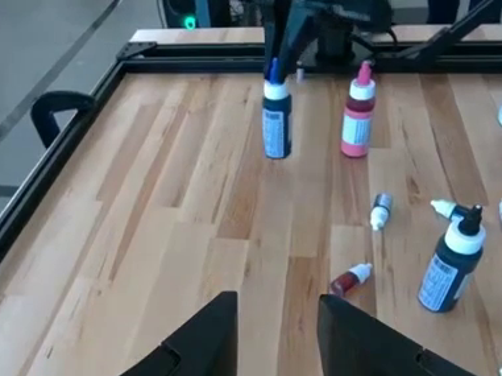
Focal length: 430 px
Is the x-value of the pink bottle seen at column 362, row 90 larger than that of the blue-capped bottle seen at column 277, row 96 in the image?
Yes.
Should I advise someone starting from the blue-capped bottle seen at column 277, row 96 to search to the right in the image for the pink bottle seen at column 362, row 90?
Yes.
